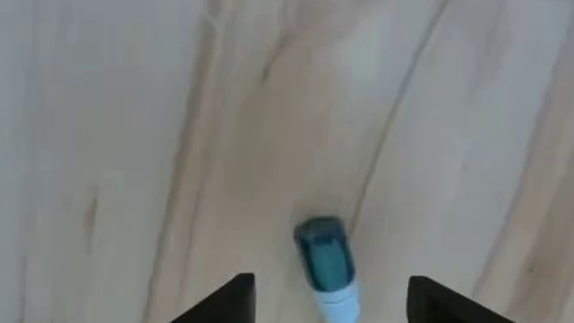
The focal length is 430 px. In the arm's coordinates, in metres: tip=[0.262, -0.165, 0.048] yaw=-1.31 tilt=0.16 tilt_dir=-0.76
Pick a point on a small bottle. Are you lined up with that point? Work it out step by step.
Small bottle: pixel (328, 273)
Going straight down, the gripper lands at: (304, 237)
Offset right in the picture ~ 0.008 m
Offset up in the picture ~ -0.012 m
Picture right, in the arm's axes = (cos(yaw), sin(yaw)) = (cos(-1.31), sin(-1.31)) = (0.258, -0.966)
Picture up, in the arm's axes = (-sin(yaw), cos(yaw)) = (0.966, 0.258)
Move = offset right * picture right + offset up * picture up = 0.008 * (0.258, -0.966) + (-0.012) * (0.966, 0.258) = (-0.010, -0.011) m
Goal = tip + move = (0.262, -0.165) + (-0.010, -0.011) = (0.252, -0.176) m
Distance to move = sqrt((-0.010)**2 + (-0.011)**2) = 0.015 m
Lined up (within 0.02 m)? 0.015 < 0.02, so yes
